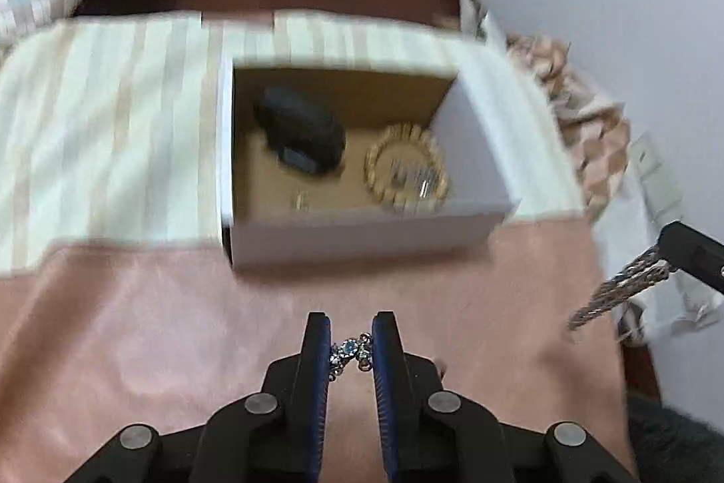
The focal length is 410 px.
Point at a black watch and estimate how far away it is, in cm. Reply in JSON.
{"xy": [302, 133], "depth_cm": 27.0}
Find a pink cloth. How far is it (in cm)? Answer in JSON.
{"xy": [112, 351], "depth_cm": 20.9}
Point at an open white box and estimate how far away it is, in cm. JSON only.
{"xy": [365, 236], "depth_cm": 24.2}
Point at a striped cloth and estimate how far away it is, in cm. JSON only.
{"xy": [92, 138], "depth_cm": 26.6}
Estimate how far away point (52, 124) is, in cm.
26.3
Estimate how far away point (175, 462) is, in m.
0.065
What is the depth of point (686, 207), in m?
0.634
